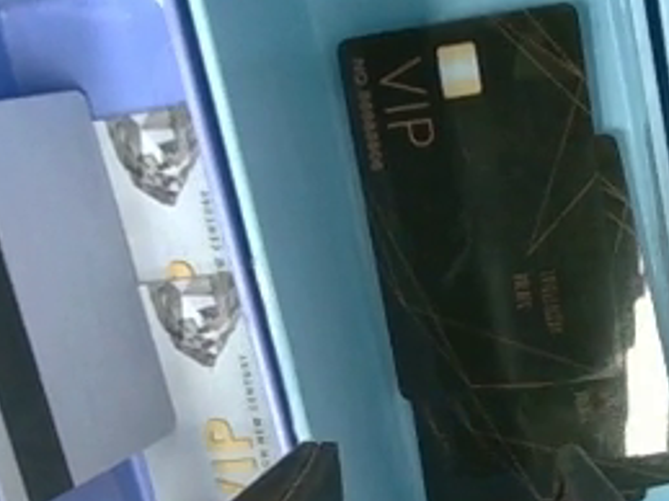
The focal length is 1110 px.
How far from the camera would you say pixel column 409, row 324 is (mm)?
262
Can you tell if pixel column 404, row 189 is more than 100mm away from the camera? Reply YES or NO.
YES.
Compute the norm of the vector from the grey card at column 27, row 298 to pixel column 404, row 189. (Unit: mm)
86
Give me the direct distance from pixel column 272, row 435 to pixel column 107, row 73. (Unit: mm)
95
